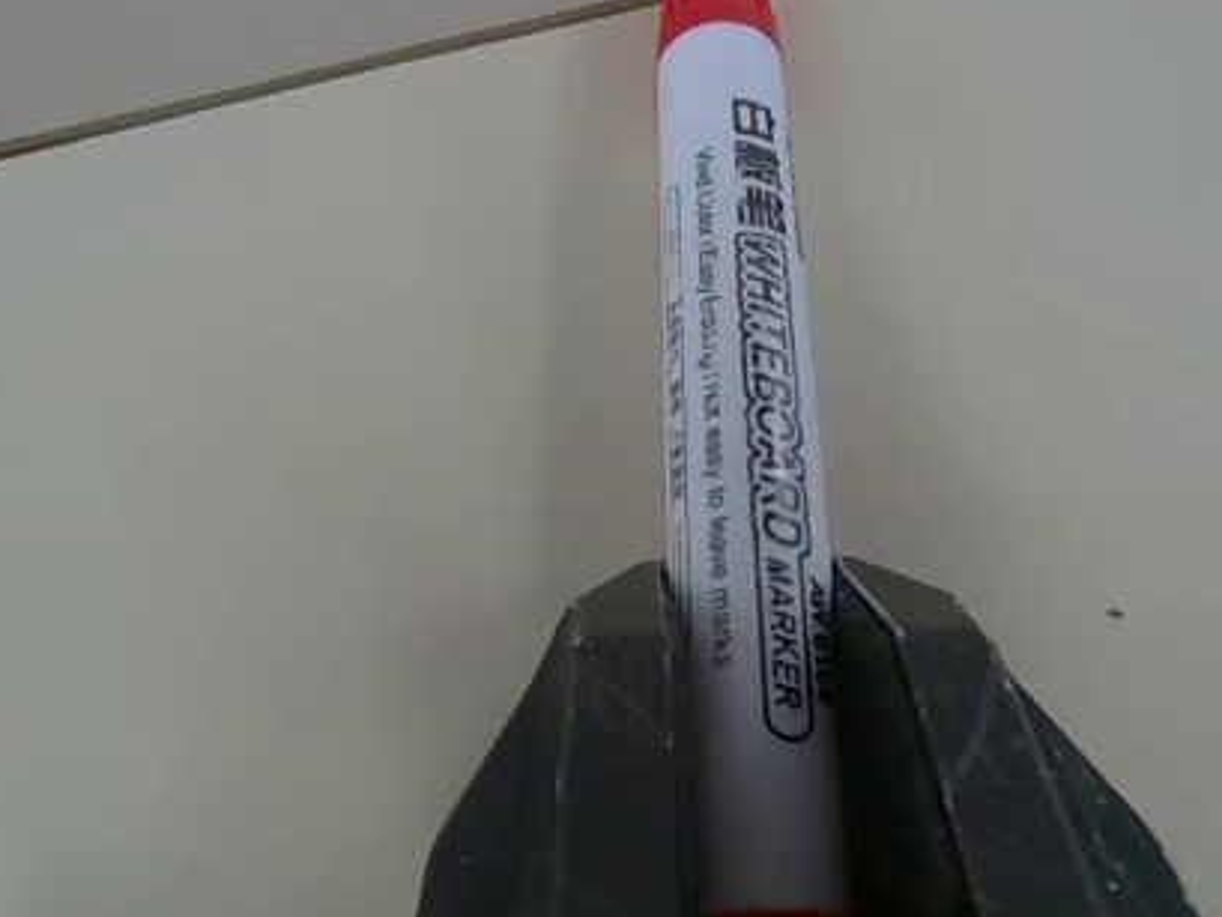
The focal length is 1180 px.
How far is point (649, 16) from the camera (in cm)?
14.2
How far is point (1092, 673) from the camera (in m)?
0.101
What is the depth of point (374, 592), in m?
0.107
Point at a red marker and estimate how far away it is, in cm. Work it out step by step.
Pixel: (742, 449)
Edges: (668, 454), (821, 444)
Size in pixels = √((821 - 668)² + (454 - 444)²) = 153 px
Physical size ≈ 1.3 cm
Depth = focal length · physical size / size in pixels = 1180 · 1.3 / 153 = 10.0 cm
